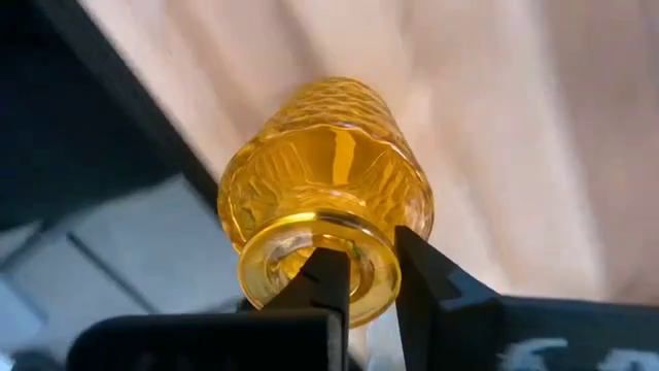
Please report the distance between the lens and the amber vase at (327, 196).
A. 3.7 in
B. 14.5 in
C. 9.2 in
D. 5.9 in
A

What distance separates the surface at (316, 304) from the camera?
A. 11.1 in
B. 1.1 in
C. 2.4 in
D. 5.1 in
C

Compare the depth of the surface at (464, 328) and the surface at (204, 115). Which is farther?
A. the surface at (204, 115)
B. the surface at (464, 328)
A

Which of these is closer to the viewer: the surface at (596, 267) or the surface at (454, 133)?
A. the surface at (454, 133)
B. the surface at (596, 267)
A

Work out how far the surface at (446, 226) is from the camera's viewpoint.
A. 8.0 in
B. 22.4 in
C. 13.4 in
A

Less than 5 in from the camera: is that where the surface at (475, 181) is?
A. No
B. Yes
A

